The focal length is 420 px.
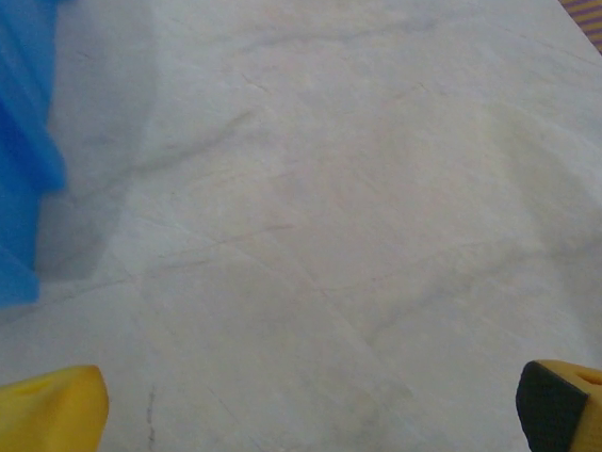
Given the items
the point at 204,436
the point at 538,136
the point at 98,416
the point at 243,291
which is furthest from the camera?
the point at 538,136

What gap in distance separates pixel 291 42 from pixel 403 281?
0.160m

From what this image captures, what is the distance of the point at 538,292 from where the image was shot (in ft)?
0.602

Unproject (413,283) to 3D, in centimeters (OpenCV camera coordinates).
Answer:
(4.9, 2.5, 18.0)

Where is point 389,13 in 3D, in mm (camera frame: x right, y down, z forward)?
(59, -141, 276)

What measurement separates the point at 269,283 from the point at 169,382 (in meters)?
0.052

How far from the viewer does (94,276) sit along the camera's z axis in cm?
16.7

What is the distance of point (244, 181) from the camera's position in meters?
0.197

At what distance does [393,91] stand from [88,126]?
162 millimetres

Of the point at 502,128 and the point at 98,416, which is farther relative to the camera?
the point at 502,128

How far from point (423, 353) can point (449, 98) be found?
0.492 ft

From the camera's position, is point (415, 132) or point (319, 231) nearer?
point (319, 231)

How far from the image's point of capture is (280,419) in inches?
5.82

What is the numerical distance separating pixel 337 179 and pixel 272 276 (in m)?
0.060

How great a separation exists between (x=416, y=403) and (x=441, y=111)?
15.7 cm

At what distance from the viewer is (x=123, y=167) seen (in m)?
0.194

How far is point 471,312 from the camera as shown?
175 mm

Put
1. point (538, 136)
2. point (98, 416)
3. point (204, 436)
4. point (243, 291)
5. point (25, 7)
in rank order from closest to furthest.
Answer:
point (98, 416) → point (204, 436) → point (243, 291) → point (25, 7) → point (538, 136)

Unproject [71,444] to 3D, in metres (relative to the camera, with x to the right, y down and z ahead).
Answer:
(-0.045, 0.042, 0.081)

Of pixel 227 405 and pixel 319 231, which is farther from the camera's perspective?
pixel 319 231

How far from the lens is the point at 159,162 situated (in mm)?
198

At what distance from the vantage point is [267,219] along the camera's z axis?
188 millimetres

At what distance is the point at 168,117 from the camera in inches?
8.33
